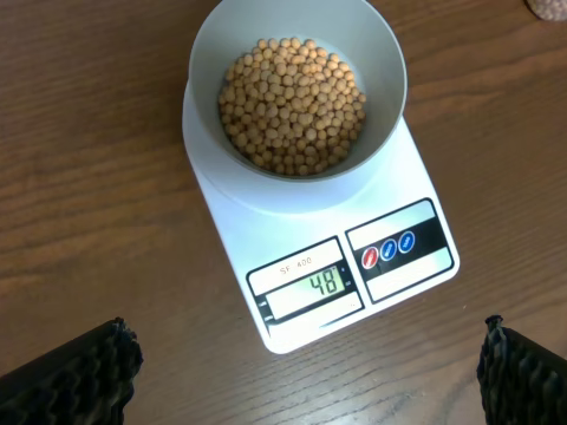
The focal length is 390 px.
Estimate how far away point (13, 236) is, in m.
0.262
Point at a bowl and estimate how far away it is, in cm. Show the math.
Pixel: (347, 27)
Endpoints: (190, 90), (405, 90)
Size in the image = 405 - 190 = 215 px
Physical size ~ 11.8 cm
Depth = focal length * physical size / size in the image = 390 * 11.8 / 215 = 21.4 cm
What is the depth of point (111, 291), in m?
0.265
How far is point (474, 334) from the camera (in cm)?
29.0
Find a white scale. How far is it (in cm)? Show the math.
Pixel: (339, 241)
Endpoints: (218, 228), (416, 149)
Size in the image = sqrt((416 - 218)**2 + (228 - 149)**2) = 213 px
Physical size ~ 15.0 cm
Depth = focal length * physical size / size in the image = 390 * 15.0 / 213 = 27.5 cm
